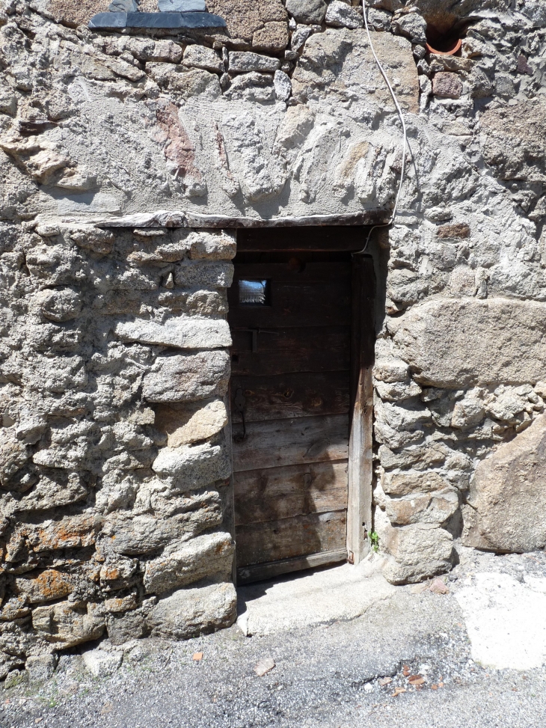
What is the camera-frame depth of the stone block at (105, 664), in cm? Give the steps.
Edges: (83, 658), (123, 658)
Actual size parallel to the image plane: about 14.9 cm
Size in pixels = 123 - 83 = 40 px
Focal length: about 530 px
Depth = focal length * actual size / size in pixels = 530 * 14.9 / 40 = 197.4 cm
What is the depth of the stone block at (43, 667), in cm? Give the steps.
Edges: (25, 664), (57, 664)
Actual size parallel to the image plane: about 11.6 cm
Size in pixels = 57 - 25 = 32 px
Depth = focal length * actual size / size in pixels = 530 * 11.6 / 32 = 192.1 cm
